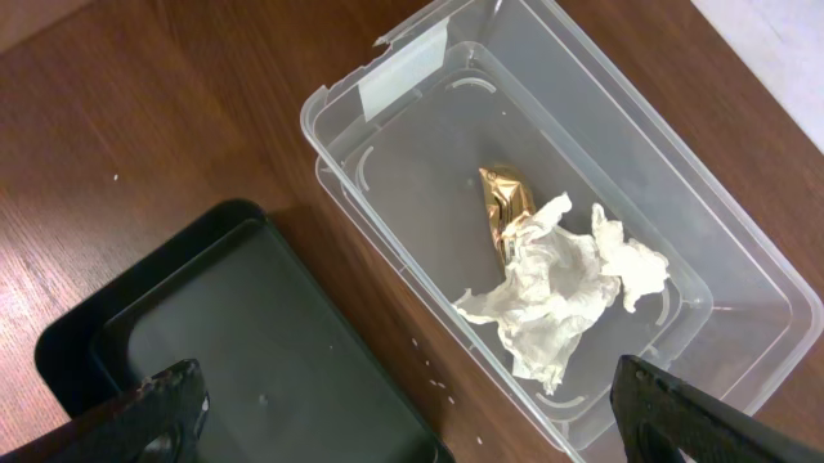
Q: State whether the gold wrapper near [507, 193] appears left or right of the gripper.
A: Right
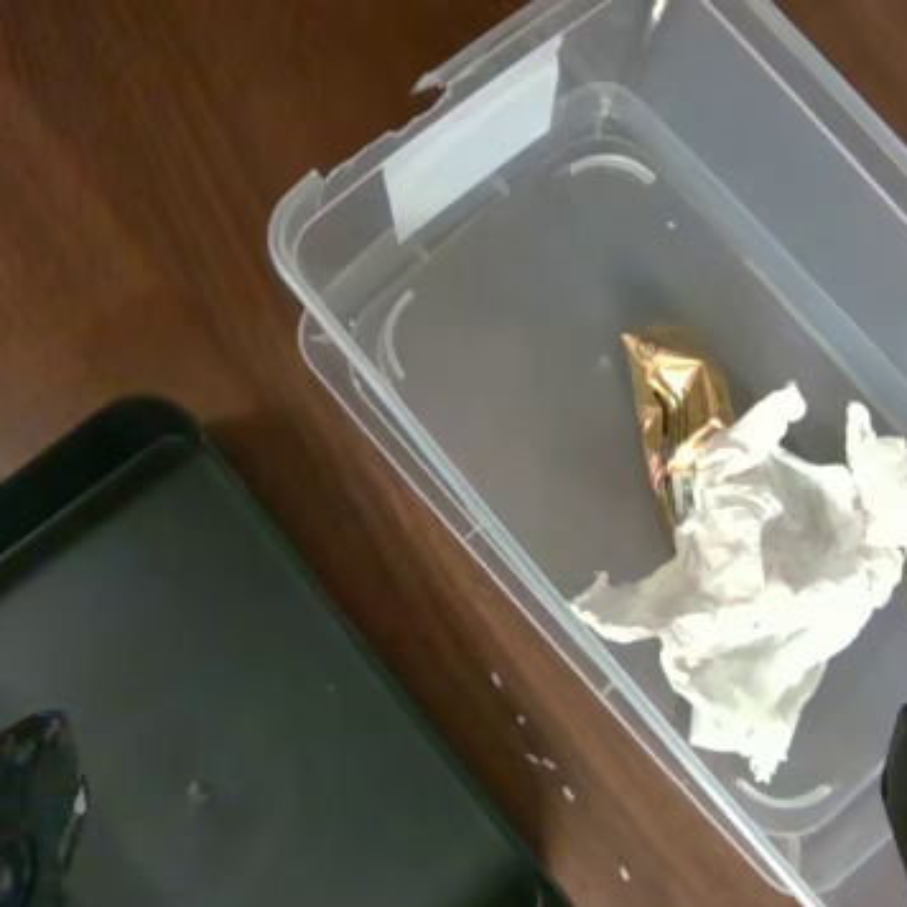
Q: State whether the gold wrapper near [678, 380] appears left or right of the gripper.
A: Right
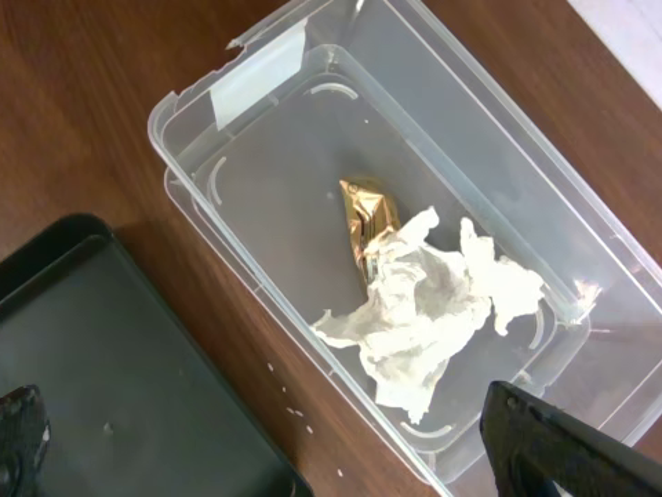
Q: State whether the gold wrapper near [370, 206] appears left or right of the gripper.
A: Right
